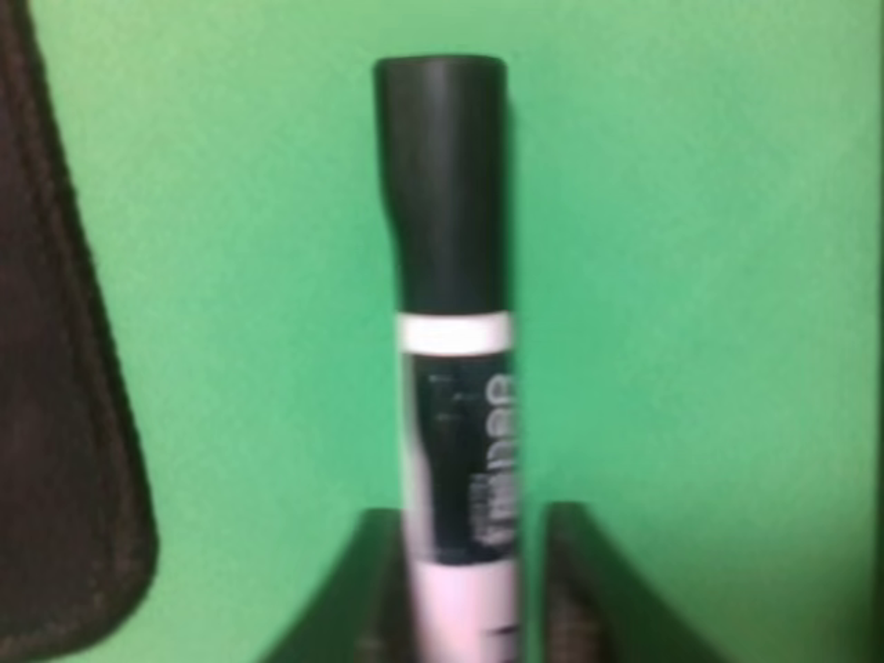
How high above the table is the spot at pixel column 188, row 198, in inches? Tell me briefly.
It's 0.0 in up.
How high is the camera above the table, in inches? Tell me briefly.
It's 4.7 in up.
